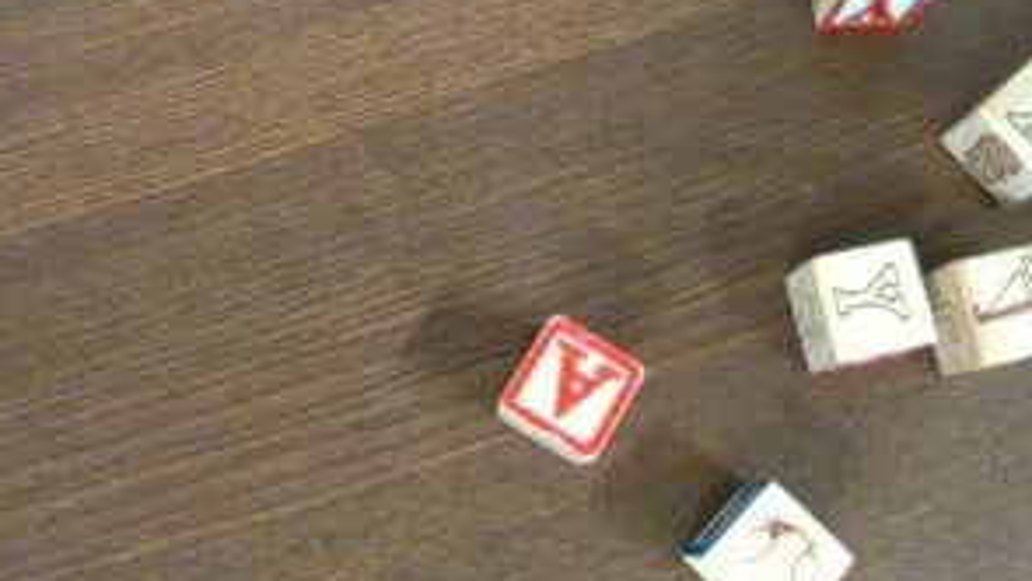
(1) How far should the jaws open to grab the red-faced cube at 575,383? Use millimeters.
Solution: Looks like 31 millimeters.
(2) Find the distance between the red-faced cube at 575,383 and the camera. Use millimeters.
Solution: 308 millimeters or so.
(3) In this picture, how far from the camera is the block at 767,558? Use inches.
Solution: Depth: 11.9 inches.
